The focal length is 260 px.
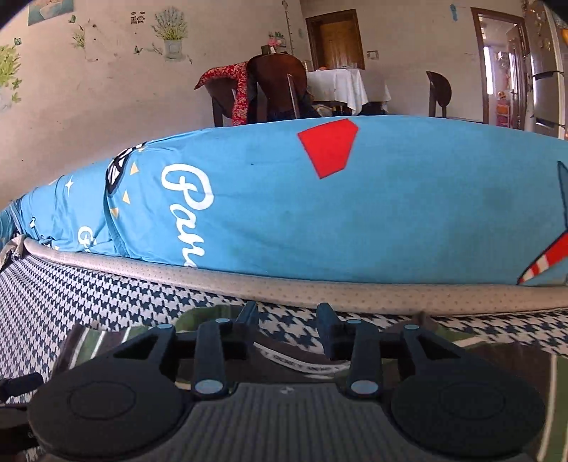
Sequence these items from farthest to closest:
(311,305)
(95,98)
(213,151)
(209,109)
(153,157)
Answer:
1. (209,109)
2. (95,98)
3. (153,157)
4. (213,151)
5. (311,305)

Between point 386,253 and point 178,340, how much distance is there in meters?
0.212

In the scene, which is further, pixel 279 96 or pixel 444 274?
pixel 279 96

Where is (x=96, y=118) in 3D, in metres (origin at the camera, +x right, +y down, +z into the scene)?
(-1.046, -0.711, 1.051)

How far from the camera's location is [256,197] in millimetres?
274

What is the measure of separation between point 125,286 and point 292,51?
116.69 inches

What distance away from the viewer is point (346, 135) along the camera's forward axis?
234 mm

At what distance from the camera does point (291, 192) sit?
0.260m

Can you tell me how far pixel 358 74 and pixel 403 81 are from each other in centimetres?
221.6

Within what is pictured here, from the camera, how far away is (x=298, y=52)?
240.1 cm

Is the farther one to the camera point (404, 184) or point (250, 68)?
point (250, 68)

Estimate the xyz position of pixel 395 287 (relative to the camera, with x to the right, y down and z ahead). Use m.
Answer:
(0.106, 0.039, 0.240)

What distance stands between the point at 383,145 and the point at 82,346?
0.393m

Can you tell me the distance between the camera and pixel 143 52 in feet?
3.736

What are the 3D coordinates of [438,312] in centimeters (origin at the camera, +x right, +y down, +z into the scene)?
(14.2, 6.1, 21.1)

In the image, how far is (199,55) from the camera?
1.480 m

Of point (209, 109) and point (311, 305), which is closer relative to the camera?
point (311, 305)

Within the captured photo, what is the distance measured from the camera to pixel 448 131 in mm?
199

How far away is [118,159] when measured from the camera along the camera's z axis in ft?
1.145

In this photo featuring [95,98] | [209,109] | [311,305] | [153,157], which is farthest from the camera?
[209,109]

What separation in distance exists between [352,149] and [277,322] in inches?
7.01

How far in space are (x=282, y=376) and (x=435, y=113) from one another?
7.926 ft

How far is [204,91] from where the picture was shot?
1.602 m
